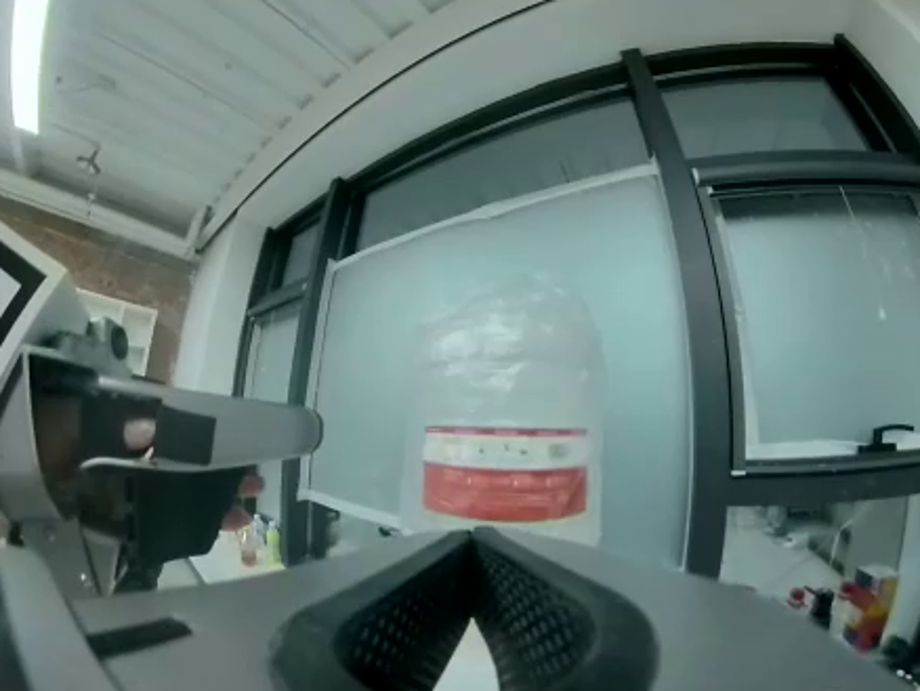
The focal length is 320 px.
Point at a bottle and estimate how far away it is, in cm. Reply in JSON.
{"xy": [507, 408], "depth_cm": 32.1}
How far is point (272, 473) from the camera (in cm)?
167.1
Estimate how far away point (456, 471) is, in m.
0.327
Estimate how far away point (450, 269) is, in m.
1.162
